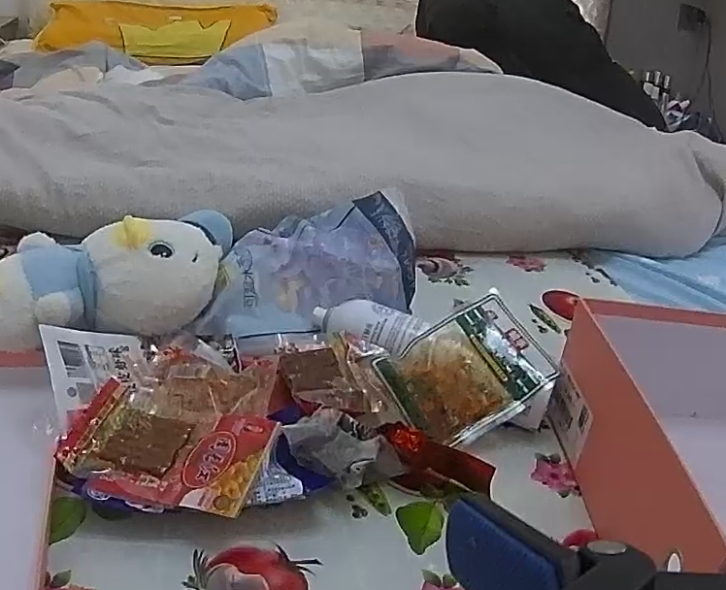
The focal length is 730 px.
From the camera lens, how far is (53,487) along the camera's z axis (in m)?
0.43

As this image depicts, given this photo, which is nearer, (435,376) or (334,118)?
(435,376)

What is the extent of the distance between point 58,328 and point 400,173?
19.85 inches

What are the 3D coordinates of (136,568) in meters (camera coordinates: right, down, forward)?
(-0.138, 0.173, 0.418)

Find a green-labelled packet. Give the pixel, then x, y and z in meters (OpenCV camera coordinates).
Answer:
[457,377], at (0.080, 0.068, 0.599)

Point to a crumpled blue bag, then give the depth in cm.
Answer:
(333, 265), 69.1 cm

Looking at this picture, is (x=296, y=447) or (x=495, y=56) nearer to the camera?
(x=296, y=447)

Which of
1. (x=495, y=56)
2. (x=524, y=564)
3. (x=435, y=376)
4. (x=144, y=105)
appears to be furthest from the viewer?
(x=495, y=56)

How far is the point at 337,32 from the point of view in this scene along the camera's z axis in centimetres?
126.3

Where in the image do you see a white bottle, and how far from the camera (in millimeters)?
(369,325), 645 millimeters

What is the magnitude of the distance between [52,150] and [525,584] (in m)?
0.84

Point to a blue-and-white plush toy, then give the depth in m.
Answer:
(87, 285), 0.575 m

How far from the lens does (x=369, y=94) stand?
1.15 metres

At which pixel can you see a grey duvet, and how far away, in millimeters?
(216, 156), 901 millimeters

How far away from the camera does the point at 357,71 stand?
4.032ft

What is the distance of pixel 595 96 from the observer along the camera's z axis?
4.516 feet

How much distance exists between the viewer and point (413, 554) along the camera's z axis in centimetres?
47.7

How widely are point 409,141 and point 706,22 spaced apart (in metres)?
1.75

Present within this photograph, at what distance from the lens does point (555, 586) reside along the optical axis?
0.10 meters

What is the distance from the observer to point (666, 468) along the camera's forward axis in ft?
1.42

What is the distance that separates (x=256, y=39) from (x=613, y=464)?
3.280ft

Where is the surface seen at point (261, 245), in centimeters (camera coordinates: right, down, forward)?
(-9.6, -4.7, 68.9)
